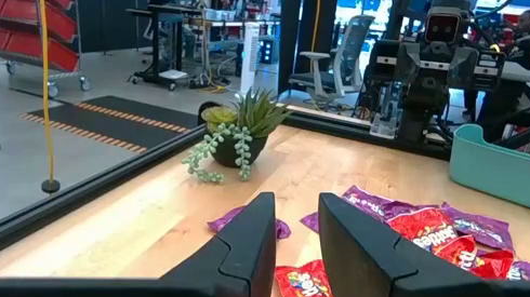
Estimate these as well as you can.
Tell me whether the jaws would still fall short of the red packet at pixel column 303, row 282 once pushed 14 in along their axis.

No.

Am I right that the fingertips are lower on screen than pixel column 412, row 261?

No.

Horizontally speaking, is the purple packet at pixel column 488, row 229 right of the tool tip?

Yes.

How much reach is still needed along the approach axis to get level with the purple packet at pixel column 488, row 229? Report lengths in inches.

Still 10.6 in.

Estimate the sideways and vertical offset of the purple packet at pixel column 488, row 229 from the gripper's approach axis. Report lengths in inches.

It's 10.0 in right and 7.3 in down in the gripper's frame.

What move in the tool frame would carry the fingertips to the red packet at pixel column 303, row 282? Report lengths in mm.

Measured from the fingertips in the end effector's frame, the red packet at pixel column 303, row 282 lies 18 mm right, 163 mm down and 153 mm forward.

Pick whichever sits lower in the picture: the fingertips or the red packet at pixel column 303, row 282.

The red packet at pixel column 303, row 282 is lower in the picture.

